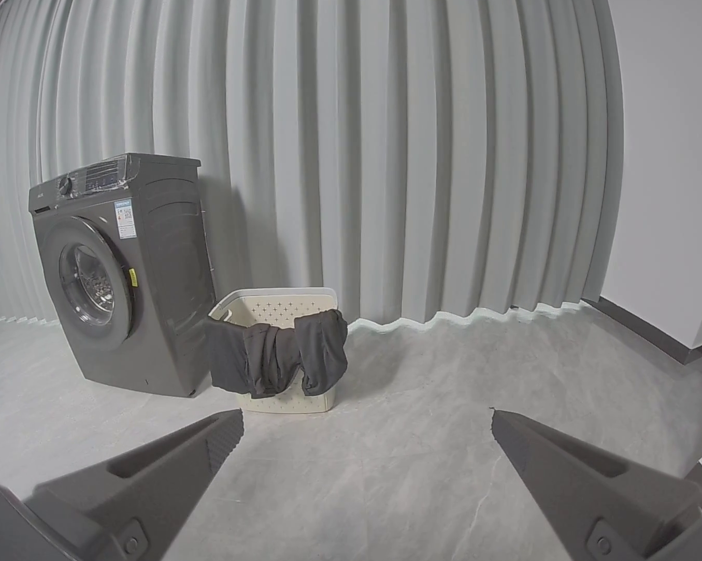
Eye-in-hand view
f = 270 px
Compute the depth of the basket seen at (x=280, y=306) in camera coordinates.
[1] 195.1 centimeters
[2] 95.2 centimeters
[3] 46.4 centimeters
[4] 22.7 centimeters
[2]
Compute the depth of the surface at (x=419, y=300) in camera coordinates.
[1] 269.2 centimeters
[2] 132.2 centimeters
[2]
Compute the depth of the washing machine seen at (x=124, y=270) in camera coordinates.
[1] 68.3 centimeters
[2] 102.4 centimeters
[1]
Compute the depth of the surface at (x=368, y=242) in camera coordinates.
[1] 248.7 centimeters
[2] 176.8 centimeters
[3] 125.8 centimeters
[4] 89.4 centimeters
[3]
